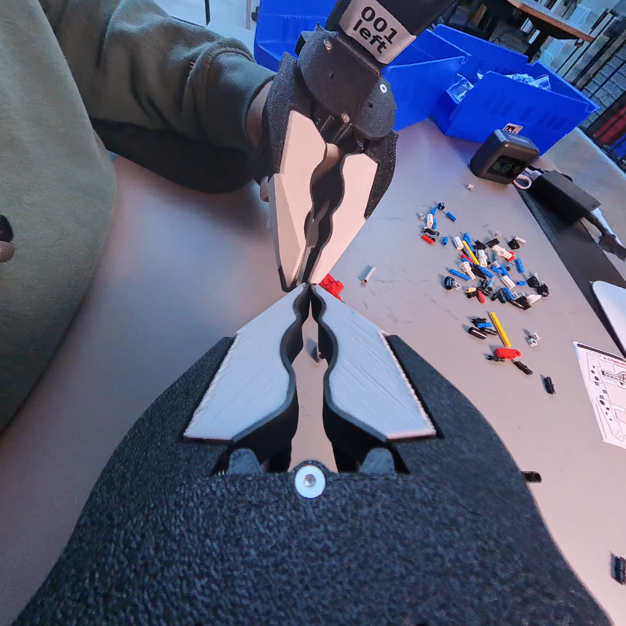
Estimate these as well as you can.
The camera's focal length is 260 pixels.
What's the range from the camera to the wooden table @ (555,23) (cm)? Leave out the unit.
211.0
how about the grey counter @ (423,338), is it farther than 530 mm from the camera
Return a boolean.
false
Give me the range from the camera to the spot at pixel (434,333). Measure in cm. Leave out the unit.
25.4
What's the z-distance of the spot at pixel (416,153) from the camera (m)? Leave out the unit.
0.438
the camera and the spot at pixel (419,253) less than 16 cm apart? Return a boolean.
false
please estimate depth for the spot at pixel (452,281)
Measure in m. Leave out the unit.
0.291
